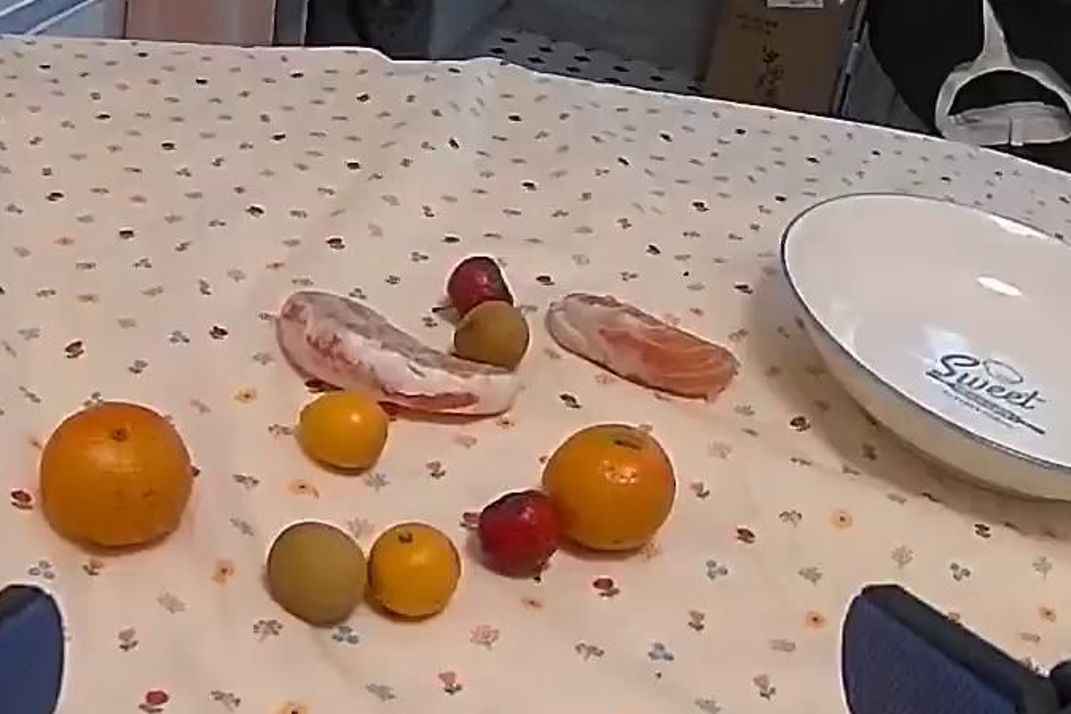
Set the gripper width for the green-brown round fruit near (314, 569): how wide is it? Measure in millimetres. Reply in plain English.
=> For the green-brown round fruit near (314, 569), the width is 27 millimetres.
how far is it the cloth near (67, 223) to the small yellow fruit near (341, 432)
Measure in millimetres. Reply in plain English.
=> A straight line from the cloth near (67, 223) to the small yellow fruit near (341, 432) would be 184 millimetres long.
